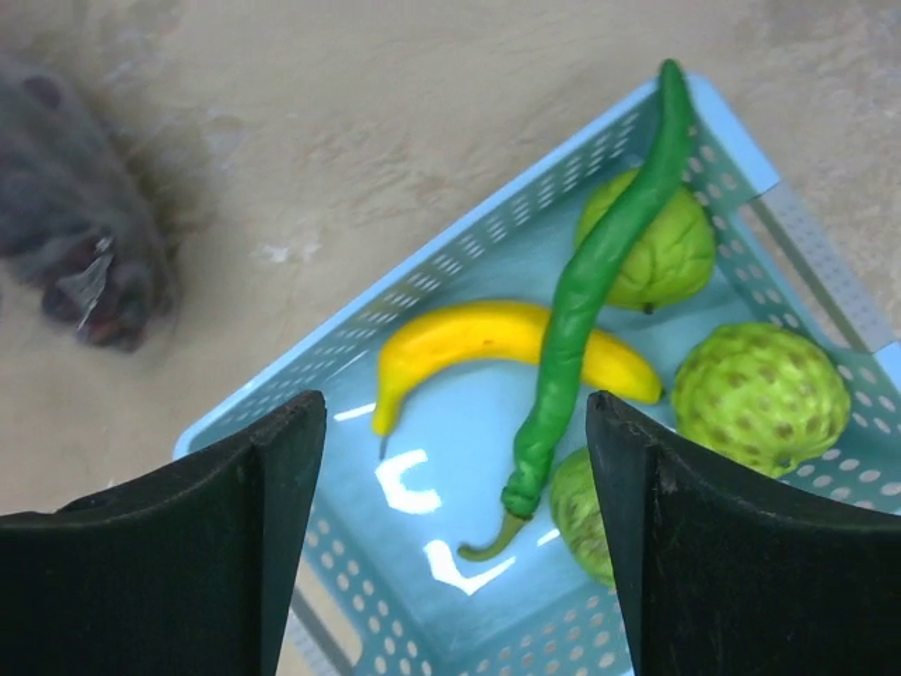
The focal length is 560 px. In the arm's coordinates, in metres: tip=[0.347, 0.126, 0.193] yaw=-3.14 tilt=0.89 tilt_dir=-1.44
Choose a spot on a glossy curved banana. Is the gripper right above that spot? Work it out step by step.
Glossy curved banana: at (480, 330)
Going straight down, the gripper lands at: (504, 367)
Offset right in the picture ≈ -0.009 m
Offset up in the picture ≈ 0.021 m
Picture right, in the arm's axes = (cos(yaw), sin(yaw)) = (cos(-3.14), sin(-3.14)) = (-1.000, -0.002)
Picture up, in the arm's axes = (-sin(yaw), cos(yaw)) = (0.002, -1.000)
Move = offset right * picture right + offset up * picture up = -0.009 * (-1.000, -0.002) + 0.021 * (0.002, -1.000) = (0.009, -0.021) m
New position = tip + move = (0.347, 0.126) + (0.009, -0.021) = (0.356, 0.105) m
Distance to move = sqrt(0.009^2 + (-0.021)^2) = 0.023 m
Lined up (within 0.02 m)? 0.023 >= 0.02, so no
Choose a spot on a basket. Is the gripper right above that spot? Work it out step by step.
Basket: at (430, 613)
Going straight down, the gripper lands at: (504, 367)
Offset right in the picture ≈ -0.046 m
Offset up in the picture ≈ -0.151 m
Picture right, in the arm's axes = (cos(yaw), sin(yaw)) = (cos(-3.14), sin(-3.14)) = (-1.000, -0.002)
Picture up, in the arm's axes = (-sin(yaw), cos(yaw)) = (0.002, -1.000)
Move = offset right * picture right + offset up * picture up = -0.046 * (-1.000, -0.002) + (-0.151) * (0.002, -1.000) = (0.046, 0.151) m
New position = tip + move = (0.347, 0.126) + (0.046, 0.151) = (0.393, 0.277) m
Distance to move = sqrt(0.046^2 + 0.151^2) = 0.158 m
Lined up (within 0.02 m)? 0.158 >= 0.02, so no
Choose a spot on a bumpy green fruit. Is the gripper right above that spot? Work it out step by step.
Bumpy green fruit: at (573, 496)
Going straight down, the gripper lands at: (504, 367)
Offset right in the picture ≈ 0.037 m
Offset up in the picture ≈ -0.059 m
Picture right, in the arm's axes = (cos(yaw), sin(yaw)) = (cos(-3.14), sin(-3.14)) = (-1.000, -0.002)
Picture up, in the arm's axes = (-sin(yaw), cos(yaw)) = (0.002, -1.000)
Move = offset right * picture right + offset up * picture up = 0.037 * (-1.000, -0.002) + (-0.059) * (0.002, -1.000) = (-0.037, 0.059) m
New position = tip + move = (0.347, 0.126) + (-0.037, 0.059) = (0.310, 0.185) m
Distance to move = sqrt((-0.037)^2 + 0.059^2) = 0.070 m
Lined up (within 0.02 m)? 0.070 >= 0.02, so no
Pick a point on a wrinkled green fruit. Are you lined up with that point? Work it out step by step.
Wrinkled green fruit: at (762, 397)
Going straight down, the gripper lands at: (504, 367)
Offset right in the picture ≈ 0.116 m
Offset up in the picture ≈ -0.009 m
Picture right, in the arm's axes = (cos(yaw), sin(yaw)) = (cos(-3.14), sin(-3.14)) = (-1.000, -0.002)
Picture up, in the arm's axes = (-sin(yaw), cos(yaw)) = (0.002, -1.000)
Move = offset right * picture right + offset up * picture up = 0.116 * (-1.000, -0.002) + (-0.009) * (0.002, -1.000) = (-0.116, 0.009) m
New position = tip + move = (0.347, 0.126) + (-0.116, 0.009) = (0.231, 0.135) m
Distance to move = sqrt((-0.116)^2 + 0.009^2) = 0.116 m
Lined up (within 0.02 m)? 0.116 >= 0.02, so no
